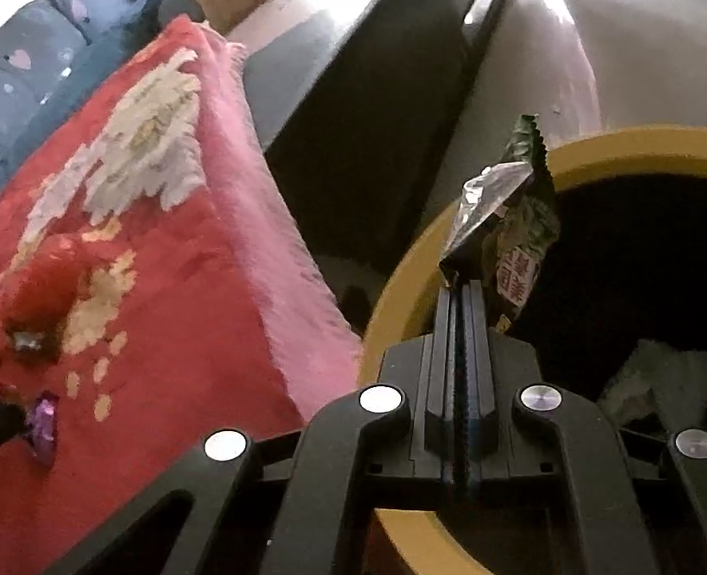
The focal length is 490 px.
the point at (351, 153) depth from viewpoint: 77.2 cm
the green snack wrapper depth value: 12.9 cm
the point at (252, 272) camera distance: 26.2 cm
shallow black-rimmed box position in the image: Shallow black-rimmed box not visible
